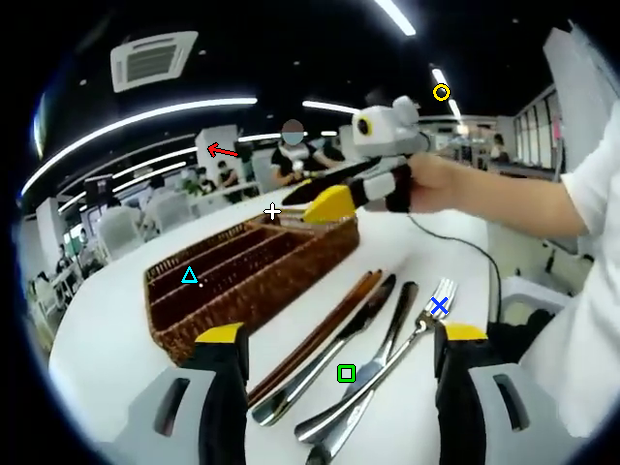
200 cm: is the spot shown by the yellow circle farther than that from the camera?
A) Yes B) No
A

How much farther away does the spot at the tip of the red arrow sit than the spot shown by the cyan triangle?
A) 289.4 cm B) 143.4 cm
A

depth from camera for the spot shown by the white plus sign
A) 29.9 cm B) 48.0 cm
B

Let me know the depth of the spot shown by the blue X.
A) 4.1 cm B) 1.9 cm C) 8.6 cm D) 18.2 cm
D

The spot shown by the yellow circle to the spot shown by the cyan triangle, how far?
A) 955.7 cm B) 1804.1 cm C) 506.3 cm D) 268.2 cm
C

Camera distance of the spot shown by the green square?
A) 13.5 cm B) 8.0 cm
A

